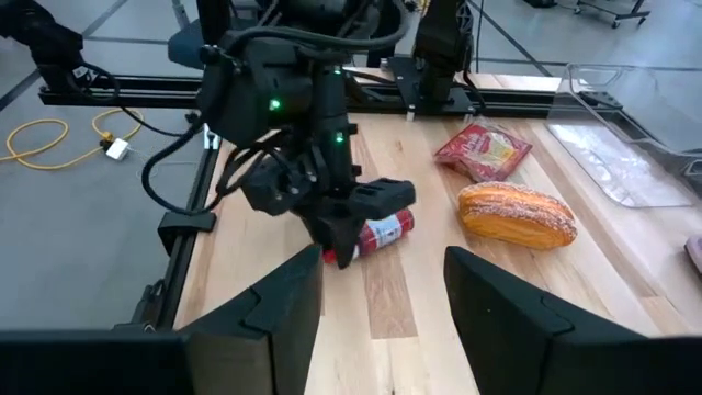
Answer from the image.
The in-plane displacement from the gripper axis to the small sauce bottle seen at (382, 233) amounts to 2.3 cm right and 11.7 cm down.
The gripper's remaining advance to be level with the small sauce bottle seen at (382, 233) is 26.1 cm.
